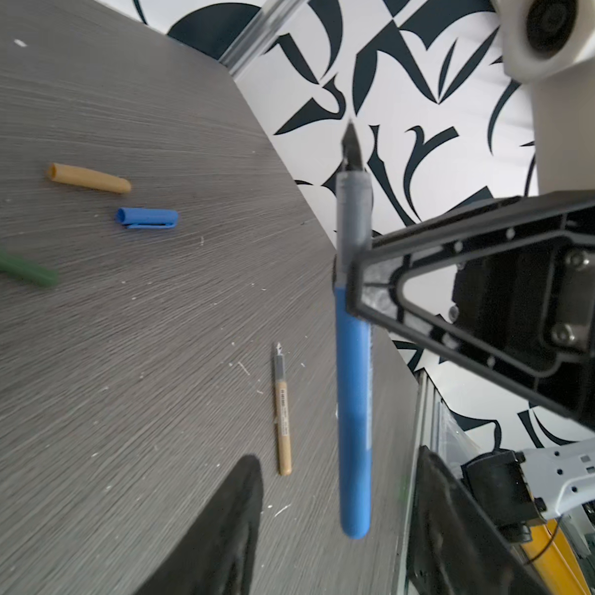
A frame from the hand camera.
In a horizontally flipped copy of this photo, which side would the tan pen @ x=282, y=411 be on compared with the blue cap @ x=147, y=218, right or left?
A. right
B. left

B

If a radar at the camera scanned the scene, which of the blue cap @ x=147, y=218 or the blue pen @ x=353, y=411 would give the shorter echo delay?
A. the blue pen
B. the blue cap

A

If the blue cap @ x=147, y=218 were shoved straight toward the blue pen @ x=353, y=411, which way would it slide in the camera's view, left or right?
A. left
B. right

B

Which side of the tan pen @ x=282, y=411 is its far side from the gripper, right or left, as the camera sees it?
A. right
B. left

B

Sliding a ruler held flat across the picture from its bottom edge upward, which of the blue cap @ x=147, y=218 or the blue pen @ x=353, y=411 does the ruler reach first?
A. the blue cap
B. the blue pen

B

